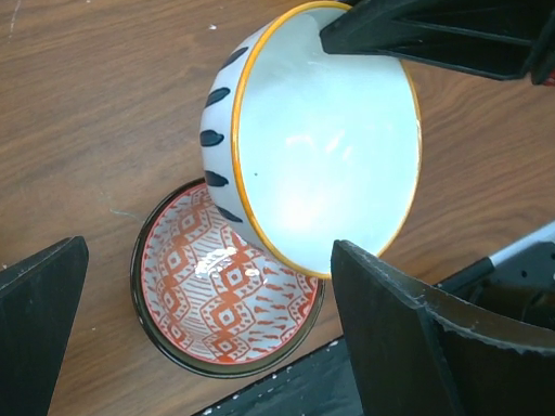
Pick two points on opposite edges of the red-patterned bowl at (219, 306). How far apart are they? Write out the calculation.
Real span ≈ 12.4 cm
Edges: (142, 231), (286, 355)
Apparent span = √((286 − 142)² + (355 − 231)²) = 190 px
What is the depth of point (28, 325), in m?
0.105
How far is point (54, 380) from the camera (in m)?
0.123
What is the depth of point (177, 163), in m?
0.343
